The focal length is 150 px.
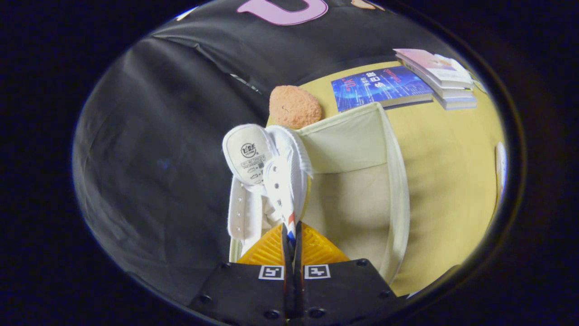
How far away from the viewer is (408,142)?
225mm

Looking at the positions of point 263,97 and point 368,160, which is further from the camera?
point 263,97

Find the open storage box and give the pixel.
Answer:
(397, 181)

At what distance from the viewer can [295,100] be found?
13.15 inches

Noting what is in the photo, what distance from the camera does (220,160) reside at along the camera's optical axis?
1.685ft

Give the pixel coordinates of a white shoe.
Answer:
(271, 181)

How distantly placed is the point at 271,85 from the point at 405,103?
0.609 metres

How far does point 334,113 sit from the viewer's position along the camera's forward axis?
0.363m

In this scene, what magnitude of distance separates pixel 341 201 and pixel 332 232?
0.237 feet

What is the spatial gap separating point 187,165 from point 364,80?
0.640 m

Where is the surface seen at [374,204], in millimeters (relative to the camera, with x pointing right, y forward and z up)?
(140, 221, -70)

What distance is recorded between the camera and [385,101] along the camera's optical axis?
252 mm

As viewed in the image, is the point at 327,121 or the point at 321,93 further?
the point at 321,93

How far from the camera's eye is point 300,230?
0.115m

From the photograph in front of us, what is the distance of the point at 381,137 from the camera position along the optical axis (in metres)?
0.156

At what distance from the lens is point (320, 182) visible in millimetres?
309

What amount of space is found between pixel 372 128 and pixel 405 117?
0.657ft

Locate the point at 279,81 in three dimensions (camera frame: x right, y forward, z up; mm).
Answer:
(-64, 598, 480)
